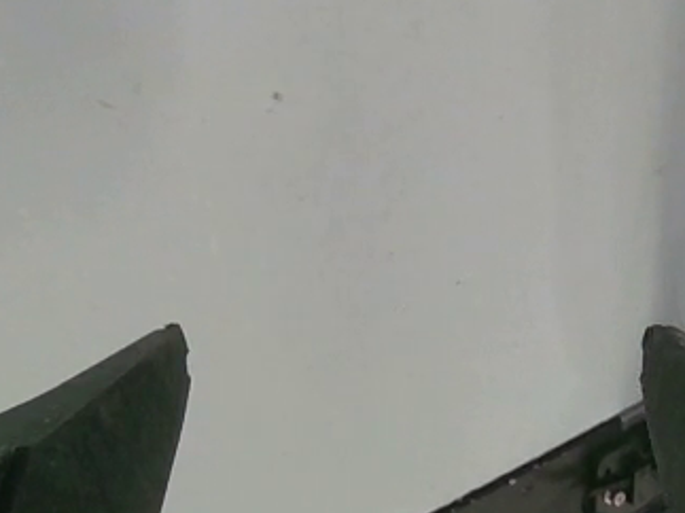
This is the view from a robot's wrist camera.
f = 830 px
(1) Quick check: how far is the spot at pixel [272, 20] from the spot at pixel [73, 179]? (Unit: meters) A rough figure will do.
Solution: ~0.10m.
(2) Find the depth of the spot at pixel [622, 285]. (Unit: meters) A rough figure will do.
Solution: ~0.51m.
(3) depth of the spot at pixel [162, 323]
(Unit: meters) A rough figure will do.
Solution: ~0.35m.
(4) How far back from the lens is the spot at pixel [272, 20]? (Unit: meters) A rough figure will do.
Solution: ~0.34m.
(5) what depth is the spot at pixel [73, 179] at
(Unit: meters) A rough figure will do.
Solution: ~0.31m.
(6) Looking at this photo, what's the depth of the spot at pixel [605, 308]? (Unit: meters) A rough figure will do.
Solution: ~0.51m.
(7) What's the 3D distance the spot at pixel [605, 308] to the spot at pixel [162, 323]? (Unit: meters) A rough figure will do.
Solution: ~0.28m.
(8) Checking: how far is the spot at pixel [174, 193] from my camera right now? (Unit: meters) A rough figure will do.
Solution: ~0.34m.
